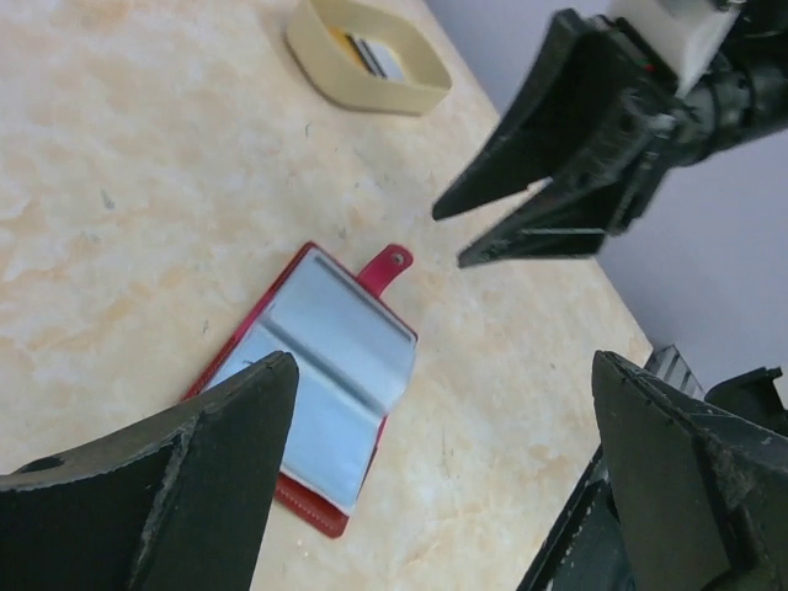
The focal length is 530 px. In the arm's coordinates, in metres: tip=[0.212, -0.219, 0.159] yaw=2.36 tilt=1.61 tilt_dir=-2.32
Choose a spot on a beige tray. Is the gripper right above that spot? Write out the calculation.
Beige tray: at (358, 91)
Spot straight below the gripper: (215, 516)
Offset right in the picture ≈ 0.006 m
Offset up in the picture ≈ 0.358 m
Picture right, in the arm's axes = (cos(yaw), sin(yaw)) = (cos(2.36), sin(2.36)) = (-0.710, 0.704)
Picture up, in the arm's axes = (-sin(yaw), cos(yaw)) = (-0.704, -0.710)
Move = offset right × picture right + offset up × picture up = 0.006 × (-0.710, 0.704) + 0.358 × (-0.704, -0.710) = (-0.256, -0.250) m
Target = tip + move = (0.212, -0.219) + (-0.256, -0.250) = (-0.044, -0.469) m
Distance to move = √((-0.256)² + (-0.250)²) = 0.358 m
Lined up (within 0.02 m)? 0.358 ≥ 0.02, so no
